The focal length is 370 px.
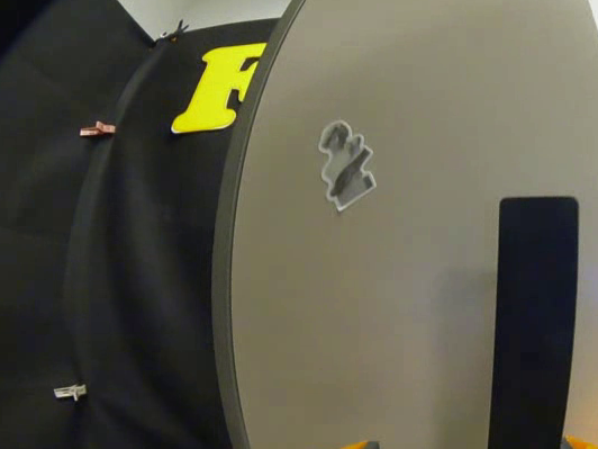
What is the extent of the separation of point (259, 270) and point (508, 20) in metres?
0.240

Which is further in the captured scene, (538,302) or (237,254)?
(237,254)

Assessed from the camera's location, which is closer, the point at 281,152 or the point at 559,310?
the point at 559,310

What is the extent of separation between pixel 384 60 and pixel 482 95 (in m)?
0.083

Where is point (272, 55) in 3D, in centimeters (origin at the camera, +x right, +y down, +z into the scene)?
(-4.5, -18.4, 32.2)

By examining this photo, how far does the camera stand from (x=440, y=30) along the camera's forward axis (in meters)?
0.183

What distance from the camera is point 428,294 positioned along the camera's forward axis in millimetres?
154

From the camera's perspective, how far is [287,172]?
25.2cm

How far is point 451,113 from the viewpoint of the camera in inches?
6.45

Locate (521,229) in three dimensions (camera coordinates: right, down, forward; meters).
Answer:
(0.073, 0.000, 0.103)

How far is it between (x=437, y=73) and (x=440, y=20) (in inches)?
2.12

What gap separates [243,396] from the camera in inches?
10.46

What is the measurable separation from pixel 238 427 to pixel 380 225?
0.783 ft

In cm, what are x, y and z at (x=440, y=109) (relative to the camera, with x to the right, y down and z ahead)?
(6.7, -7.0, 16.9)

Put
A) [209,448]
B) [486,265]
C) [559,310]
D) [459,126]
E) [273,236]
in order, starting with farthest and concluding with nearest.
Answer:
[209,448], [273,236], [459,126], [486,265], [559,310]

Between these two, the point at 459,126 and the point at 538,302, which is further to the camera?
the point at 459,126

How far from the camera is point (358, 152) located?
206 mm

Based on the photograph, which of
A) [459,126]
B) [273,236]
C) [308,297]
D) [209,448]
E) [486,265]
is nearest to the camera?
[486,265]

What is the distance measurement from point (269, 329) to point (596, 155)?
0.226 m

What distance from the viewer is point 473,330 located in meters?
0.133

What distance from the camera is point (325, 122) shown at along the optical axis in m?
0.234

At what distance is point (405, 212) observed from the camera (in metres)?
0.172

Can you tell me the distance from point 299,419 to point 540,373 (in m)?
0.177
